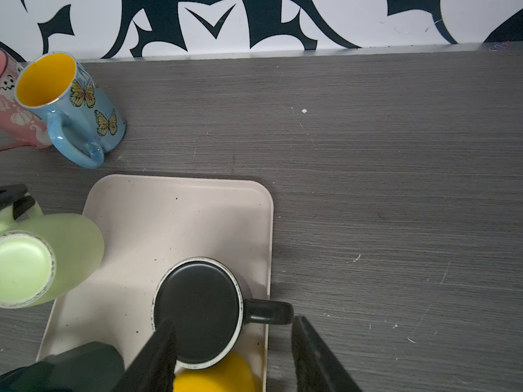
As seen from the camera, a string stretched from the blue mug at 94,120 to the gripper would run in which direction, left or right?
right
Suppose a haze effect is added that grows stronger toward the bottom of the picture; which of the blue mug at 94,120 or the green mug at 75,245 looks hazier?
the green mug
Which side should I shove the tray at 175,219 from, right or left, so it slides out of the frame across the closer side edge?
right
